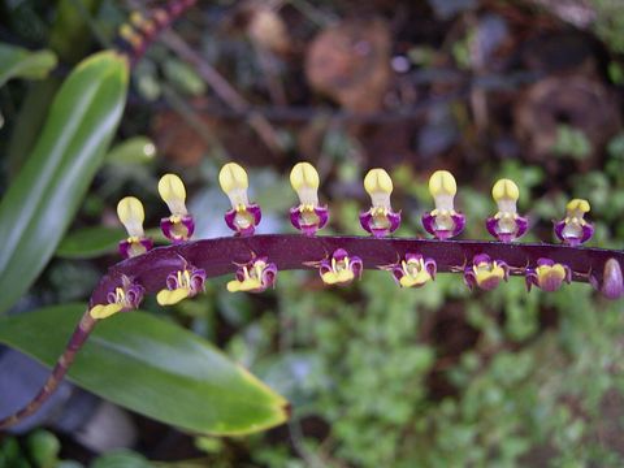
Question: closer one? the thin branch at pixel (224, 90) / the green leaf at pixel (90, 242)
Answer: the green leaf

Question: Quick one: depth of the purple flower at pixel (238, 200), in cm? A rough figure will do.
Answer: about 14 cm

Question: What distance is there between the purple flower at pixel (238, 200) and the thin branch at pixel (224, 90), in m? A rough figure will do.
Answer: about 0.16 m

